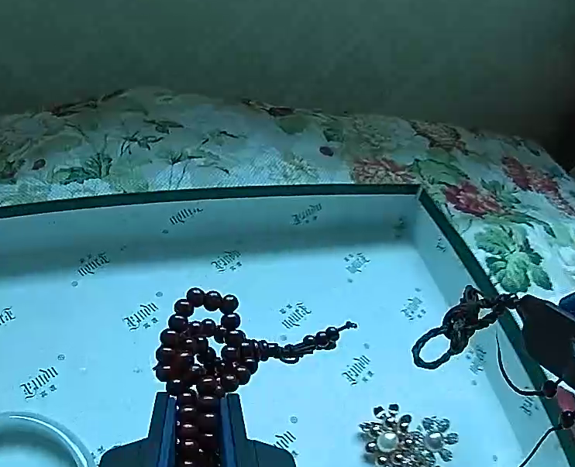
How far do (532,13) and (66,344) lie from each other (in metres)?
0.647

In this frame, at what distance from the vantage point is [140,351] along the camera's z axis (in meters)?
0.206

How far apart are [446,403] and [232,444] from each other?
0.548ft

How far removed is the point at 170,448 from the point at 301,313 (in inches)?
6.24

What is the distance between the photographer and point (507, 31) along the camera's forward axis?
1.756 feet

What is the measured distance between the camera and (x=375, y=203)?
0.293 metres

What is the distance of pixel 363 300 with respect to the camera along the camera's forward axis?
26.2 centimetres

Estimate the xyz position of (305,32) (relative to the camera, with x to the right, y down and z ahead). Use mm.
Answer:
(25, -205, 458)

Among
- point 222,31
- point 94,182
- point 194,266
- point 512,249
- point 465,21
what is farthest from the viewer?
point 465,21

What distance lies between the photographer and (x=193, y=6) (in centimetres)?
40.2

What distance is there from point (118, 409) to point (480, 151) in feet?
1.495

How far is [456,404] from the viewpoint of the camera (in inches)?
8.88

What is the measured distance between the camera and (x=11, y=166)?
0.969ft

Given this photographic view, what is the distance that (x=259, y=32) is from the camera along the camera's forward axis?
442mm

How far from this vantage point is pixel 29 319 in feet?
0.662

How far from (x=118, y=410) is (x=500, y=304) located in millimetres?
161

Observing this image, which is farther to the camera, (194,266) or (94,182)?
(94,182)

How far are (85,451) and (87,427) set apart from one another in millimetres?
16

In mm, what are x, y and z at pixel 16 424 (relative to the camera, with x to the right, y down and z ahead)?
(-106, 75, 157)

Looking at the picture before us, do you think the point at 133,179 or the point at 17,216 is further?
the point at 133,179

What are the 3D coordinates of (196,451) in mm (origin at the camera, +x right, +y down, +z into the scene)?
(-21, 52, 104)

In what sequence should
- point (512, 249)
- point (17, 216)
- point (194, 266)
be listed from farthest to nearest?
point (512, 249) > point (194, 266) > point (17, 216)

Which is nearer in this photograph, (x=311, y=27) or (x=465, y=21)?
(x=311, y=27)
